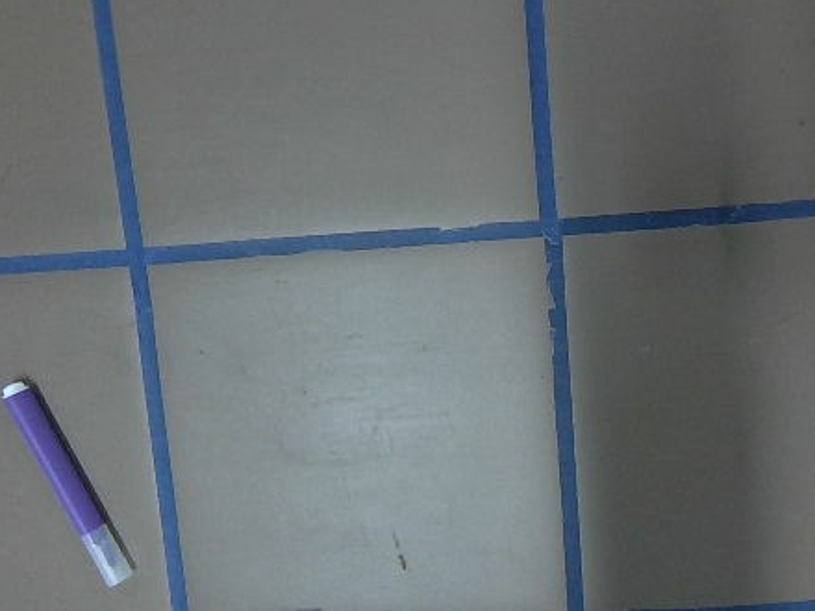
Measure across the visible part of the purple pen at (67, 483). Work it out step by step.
Actual size ≈ 13.3 cm
Edge pixels: (12, 384), (121, 580)
Size in pixels = √((121 − 12)² + (580 − 384)²) = 224 px
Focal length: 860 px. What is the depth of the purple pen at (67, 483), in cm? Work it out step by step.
Distance from the camera = focal length × actual size / size in pixels = 860 × 13.3 / 224 = 51.1 cm
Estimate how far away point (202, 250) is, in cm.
49.7
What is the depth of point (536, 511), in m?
0.515
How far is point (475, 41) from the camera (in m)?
0.479
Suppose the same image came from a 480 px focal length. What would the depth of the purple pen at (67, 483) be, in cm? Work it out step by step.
Distance from the camera = focal length × actual size / size in pixels = 480 × 13.3 / 224 = 28.5 cm
